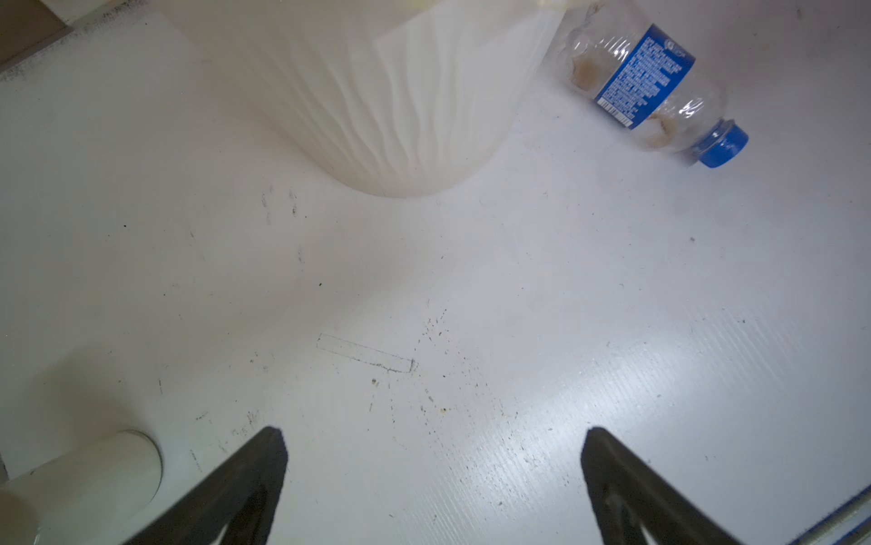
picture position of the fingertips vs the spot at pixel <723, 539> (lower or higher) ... higher
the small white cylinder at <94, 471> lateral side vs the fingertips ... left
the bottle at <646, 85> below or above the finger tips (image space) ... above
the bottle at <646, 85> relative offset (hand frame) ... right 0.158 m / up 0.102 m / forward 0.198 m
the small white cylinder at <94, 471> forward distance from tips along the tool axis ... 0.069 m
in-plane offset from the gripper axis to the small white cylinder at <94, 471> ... left 0.238 m / down 0.125 m
